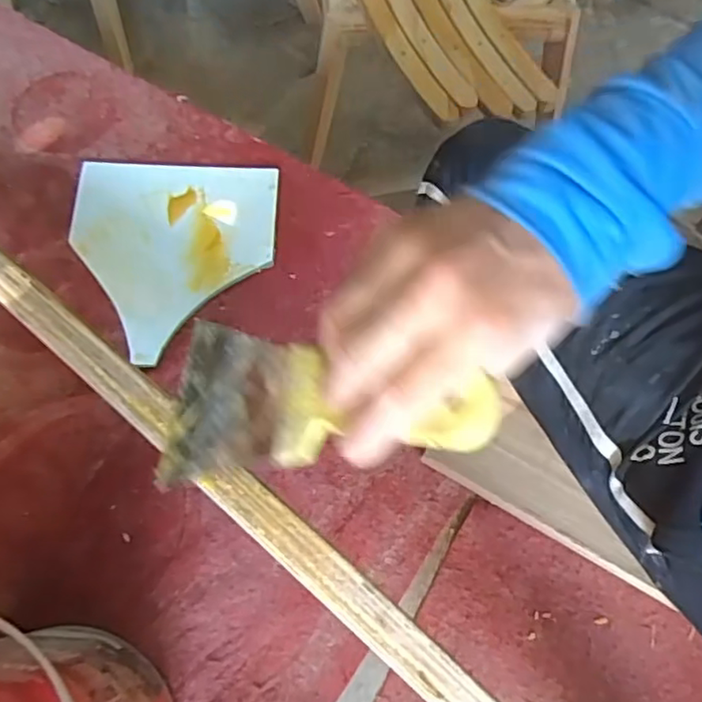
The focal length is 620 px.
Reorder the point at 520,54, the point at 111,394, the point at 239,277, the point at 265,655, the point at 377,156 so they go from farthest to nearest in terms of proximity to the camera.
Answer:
the point at 377,156 → the point at 520,54 → the point at 239,277 → the point at 265,655 → the point at 111,394

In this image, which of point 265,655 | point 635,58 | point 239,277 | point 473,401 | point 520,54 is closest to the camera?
point 473,401

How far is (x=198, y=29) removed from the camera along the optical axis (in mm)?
1561

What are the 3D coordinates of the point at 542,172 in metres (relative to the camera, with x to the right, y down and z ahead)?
(0.081, -0.075, 0.262)

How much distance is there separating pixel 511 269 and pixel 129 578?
387mm

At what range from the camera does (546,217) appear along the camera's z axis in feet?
0.84

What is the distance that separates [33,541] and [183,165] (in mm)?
353

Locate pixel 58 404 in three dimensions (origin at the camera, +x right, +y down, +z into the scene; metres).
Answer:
(-0.241, 0.044, 0.510)

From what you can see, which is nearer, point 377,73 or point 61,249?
point 61,249

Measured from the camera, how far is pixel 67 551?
486mm

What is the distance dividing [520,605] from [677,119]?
1.178ft

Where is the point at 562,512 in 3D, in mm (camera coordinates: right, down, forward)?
(162, 124, 474)

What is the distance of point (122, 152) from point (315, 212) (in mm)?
198

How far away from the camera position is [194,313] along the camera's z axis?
0.55 metres

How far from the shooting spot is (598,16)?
1.68 meters

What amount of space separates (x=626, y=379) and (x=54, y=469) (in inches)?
17.35

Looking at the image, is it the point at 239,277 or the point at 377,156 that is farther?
the point at 377,156

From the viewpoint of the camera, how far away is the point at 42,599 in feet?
1.54

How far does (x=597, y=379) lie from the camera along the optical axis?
411mm

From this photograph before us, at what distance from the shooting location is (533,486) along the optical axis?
48.2cm

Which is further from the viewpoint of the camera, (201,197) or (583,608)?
(201,197)

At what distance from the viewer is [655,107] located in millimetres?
264

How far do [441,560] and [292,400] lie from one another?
236 mm
